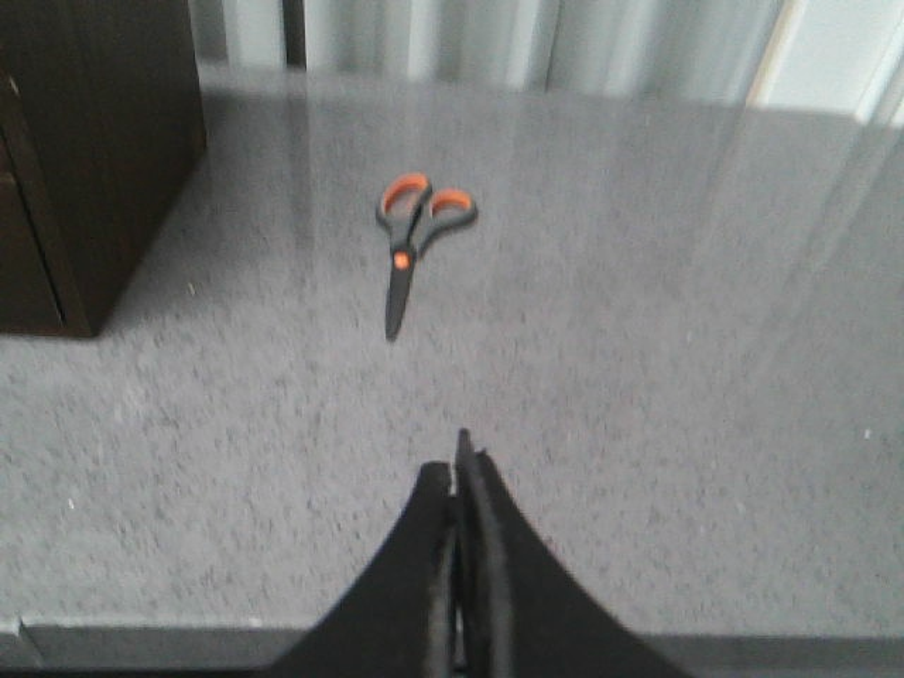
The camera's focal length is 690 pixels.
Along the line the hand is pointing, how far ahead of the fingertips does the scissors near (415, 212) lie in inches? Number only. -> 17.4
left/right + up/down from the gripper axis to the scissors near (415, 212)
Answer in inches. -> 1.2 left and 1.6 down
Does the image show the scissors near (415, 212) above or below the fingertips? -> above
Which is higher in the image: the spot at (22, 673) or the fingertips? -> the fingertips
